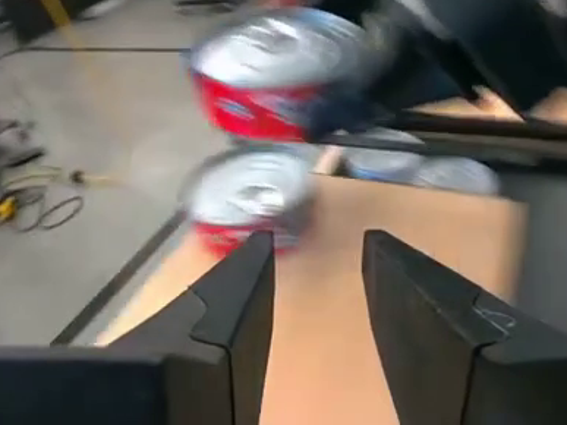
Is the silver-lidded can at <381, 166> located on the left relative to the gripper in this image? Answer: nope
Find the depth of the silver-lidded can at <381, 166>. Give it in mm. Answer: approximately 544 mm
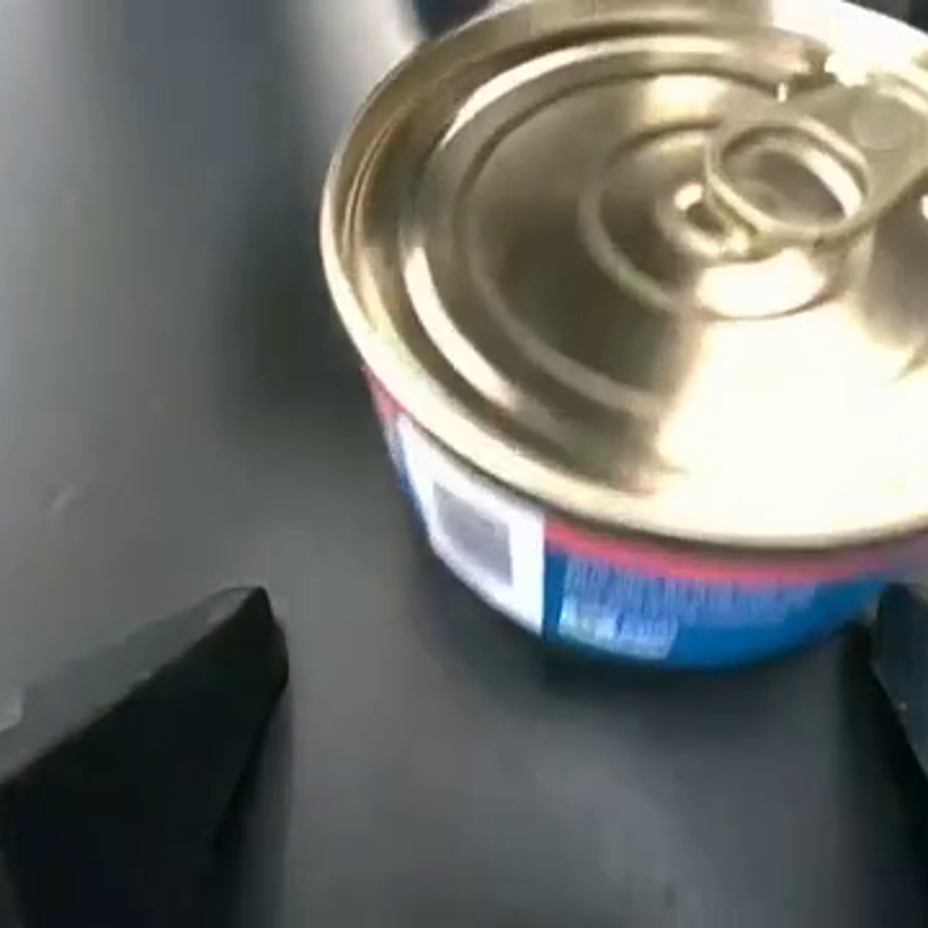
Is the silver-lidded can located on the left relative to the gripper in this image? Answer: nope
Find the depth of the silver-lidded can. Give it in mm. Answer: approximately 83 mm
